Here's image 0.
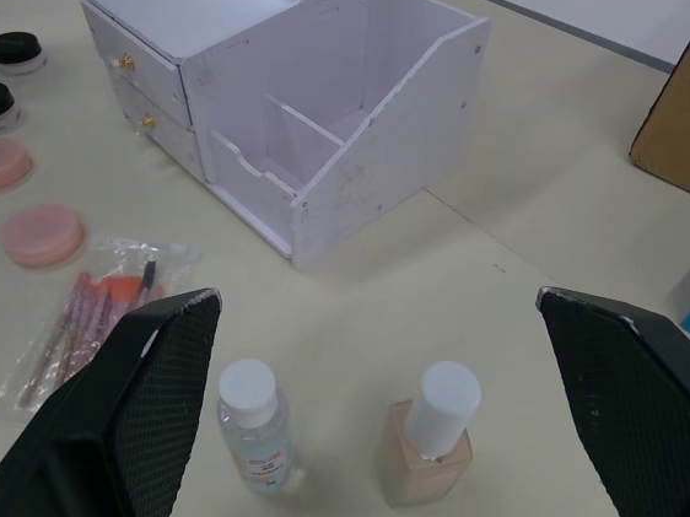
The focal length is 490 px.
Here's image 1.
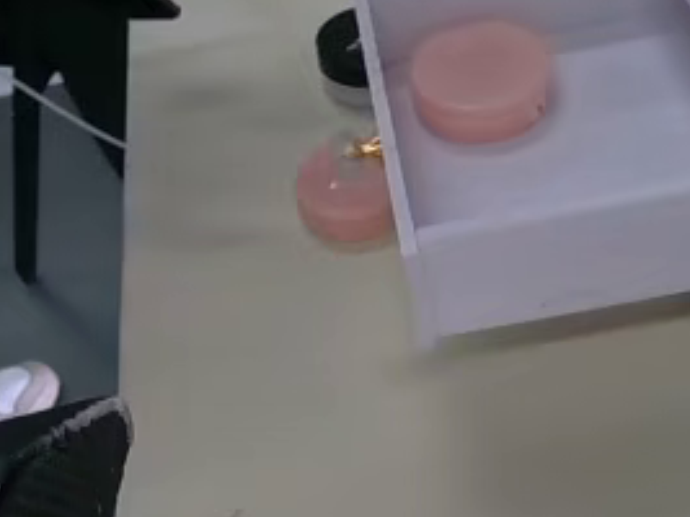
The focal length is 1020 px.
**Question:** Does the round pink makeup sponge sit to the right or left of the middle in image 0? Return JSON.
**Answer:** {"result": "left"}

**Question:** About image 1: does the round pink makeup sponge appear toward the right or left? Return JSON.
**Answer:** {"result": "right"}

